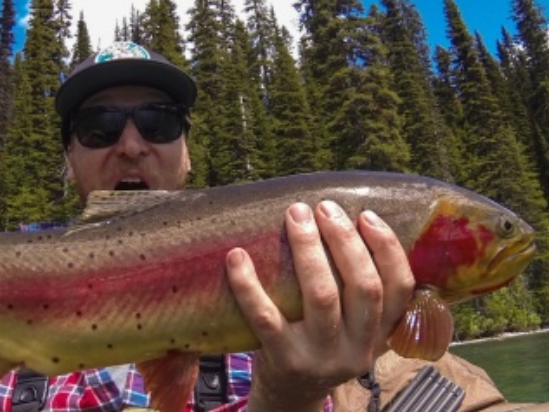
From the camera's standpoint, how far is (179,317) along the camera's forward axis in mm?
2544

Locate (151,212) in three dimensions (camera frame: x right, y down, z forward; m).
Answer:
(-0.43, 0.02, 2.68)

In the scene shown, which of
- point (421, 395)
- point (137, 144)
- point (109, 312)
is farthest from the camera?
point (137, 144)

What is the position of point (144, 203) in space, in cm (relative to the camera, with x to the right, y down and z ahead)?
(-47, -1, 272)

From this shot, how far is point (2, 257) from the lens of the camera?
8.41 feet

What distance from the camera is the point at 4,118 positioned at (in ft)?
179

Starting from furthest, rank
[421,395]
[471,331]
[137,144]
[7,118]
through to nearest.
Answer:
[7,118] > [471,331] > [137,144] > [421,395]

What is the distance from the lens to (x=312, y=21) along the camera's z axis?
150 feet

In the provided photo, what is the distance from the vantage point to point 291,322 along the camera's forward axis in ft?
8.36

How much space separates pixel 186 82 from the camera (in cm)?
462

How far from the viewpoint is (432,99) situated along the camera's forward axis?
55.1 meters

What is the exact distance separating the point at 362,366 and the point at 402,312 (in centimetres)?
24

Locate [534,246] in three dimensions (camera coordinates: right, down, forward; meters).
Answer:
(0.92, 0.15, 2.87)

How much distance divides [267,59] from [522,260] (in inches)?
2522

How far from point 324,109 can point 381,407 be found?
137 ft

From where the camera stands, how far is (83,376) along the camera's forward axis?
3.39 meters

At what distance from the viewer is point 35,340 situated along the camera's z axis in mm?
2526

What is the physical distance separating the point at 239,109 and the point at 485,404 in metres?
43.4

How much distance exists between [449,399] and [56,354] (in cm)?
173

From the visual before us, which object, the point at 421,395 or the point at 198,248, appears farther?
the point at 421,395

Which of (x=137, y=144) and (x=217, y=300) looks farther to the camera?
(x=137, y=144)

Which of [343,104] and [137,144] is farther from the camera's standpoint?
[343,104]

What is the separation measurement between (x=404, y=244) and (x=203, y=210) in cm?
69
